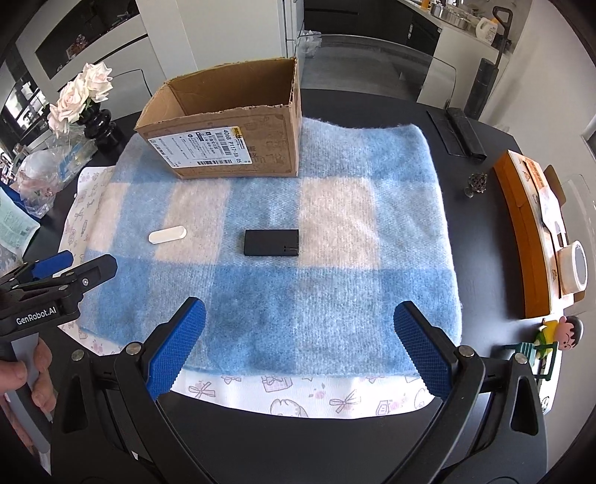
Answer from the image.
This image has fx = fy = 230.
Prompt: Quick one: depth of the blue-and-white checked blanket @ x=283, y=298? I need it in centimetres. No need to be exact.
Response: Maybe 26 cm.

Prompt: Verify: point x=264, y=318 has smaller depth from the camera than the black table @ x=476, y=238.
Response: yep

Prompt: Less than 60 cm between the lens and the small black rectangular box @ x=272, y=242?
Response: yep

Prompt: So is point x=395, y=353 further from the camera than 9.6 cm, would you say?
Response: yep

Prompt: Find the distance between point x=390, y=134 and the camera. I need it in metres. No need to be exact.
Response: About 0.32 m from the camera.

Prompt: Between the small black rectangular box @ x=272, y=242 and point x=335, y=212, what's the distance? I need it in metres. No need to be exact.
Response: ~0.09 m

